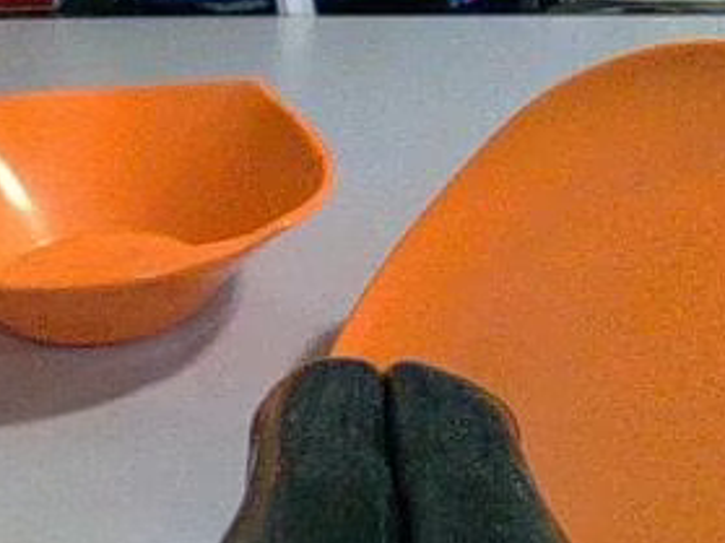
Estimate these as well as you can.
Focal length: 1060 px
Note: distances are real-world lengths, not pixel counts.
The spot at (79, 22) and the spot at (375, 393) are 754 mm apart.
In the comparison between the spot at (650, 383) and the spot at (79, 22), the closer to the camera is the spot at (650, 383).
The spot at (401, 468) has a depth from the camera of 76 mm.
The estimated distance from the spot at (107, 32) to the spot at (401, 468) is 738 mm.
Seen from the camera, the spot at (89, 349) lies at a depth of 385 mm.
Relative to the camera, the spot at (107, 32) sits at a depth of 765 mm.
